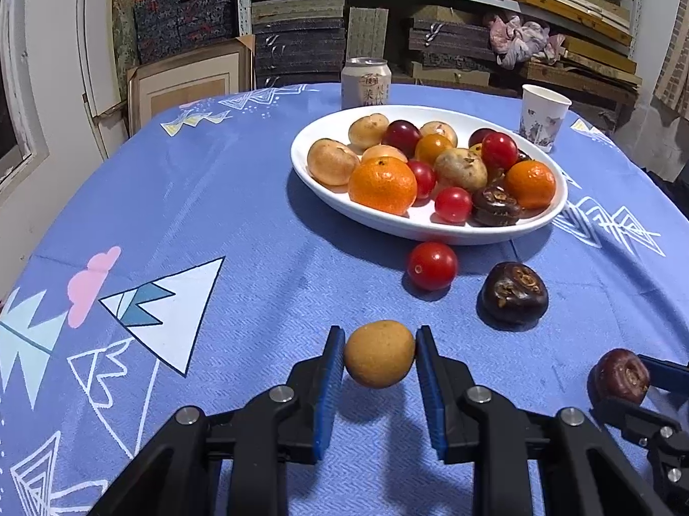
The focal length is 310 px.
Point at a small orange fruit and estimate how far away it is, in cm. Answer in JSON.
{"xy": [530, 182], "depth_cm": 22.2}
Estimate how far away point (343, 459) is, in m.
0.120
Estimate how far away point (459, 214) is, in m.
0.218
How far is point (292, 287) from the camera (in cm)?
19.0
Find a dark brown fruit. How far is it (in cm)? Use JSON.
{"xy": [620, 374], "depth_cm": 12.8}
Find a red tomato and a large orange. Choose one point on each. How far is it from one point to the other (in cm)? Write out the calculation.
Red tomato: at (432, 262), depth ≈ 17.8 cm
Large orange: at (384, 185), depth ≈ 19.9 cm
Gap across the image ≈ 5.7 cm
Depth gap = 19.9 − 17.8 = 2.1 cm
Straight-line distance = √(gap across the image² + depth gap²) = √(5.7² + 2.1²) = 6.1 cm
